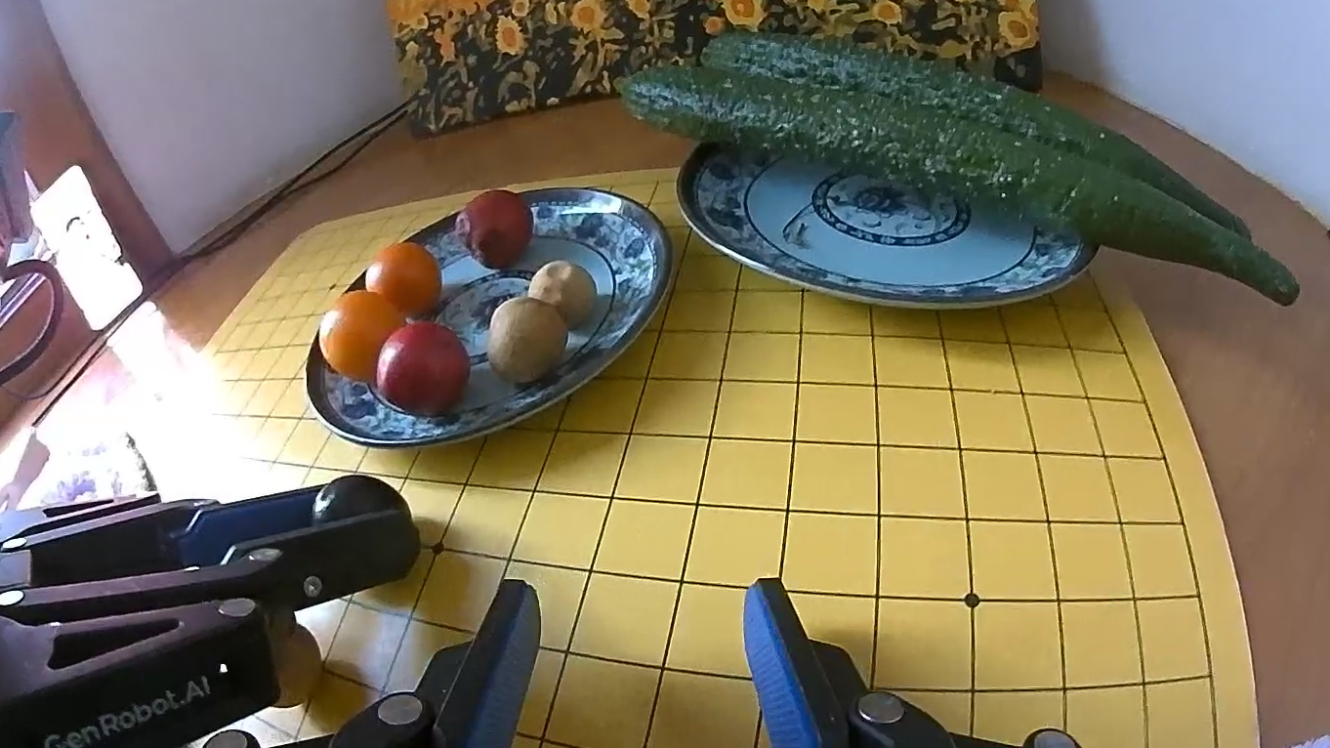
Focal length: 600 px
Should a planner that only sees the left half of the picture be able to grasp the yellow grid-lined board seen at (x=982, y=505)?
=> no
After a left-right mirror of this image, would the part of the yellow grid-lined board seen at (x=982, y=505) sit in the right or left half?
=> left
